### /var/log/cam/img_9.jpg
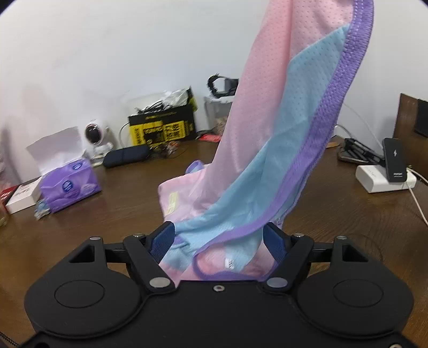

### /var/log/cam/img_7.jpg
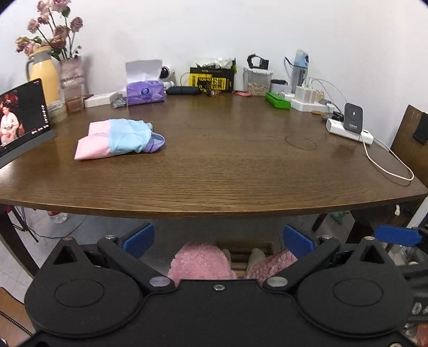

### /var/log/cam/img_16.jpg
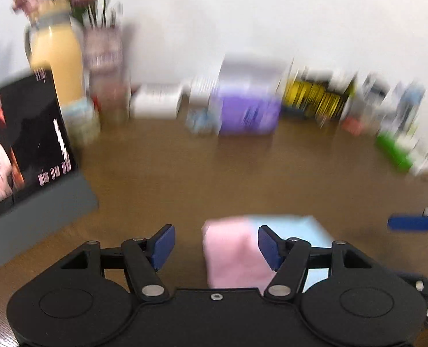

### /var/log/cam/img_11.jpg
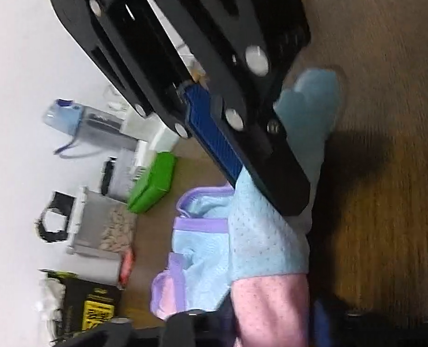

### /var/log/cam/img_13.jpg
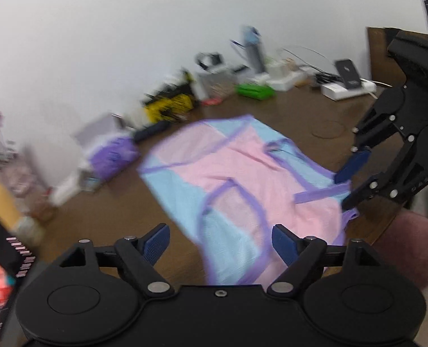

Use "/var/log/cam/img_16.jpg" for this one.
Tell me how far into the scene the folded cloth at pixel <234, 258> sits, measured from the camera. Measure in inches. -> 8.3
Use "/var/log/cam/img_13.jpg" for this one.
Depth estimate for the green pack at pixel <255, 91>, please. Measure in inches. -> 24.5
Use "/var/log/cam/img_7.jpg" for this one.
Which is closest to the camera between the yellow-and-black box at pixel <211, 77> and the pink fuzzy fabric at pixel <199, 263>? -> pink fuzzy fabric
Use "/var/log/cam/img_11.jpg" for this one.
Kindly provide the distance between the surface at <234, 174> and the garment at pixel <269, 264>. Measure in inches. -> 1.4
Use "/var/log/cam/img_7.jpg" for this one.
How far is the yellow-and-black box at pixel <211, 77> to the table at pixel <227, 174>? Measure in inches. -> 25.1
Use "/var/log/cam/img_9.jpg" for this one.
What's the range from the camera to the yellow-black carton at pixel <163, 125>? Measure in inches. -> 21.3
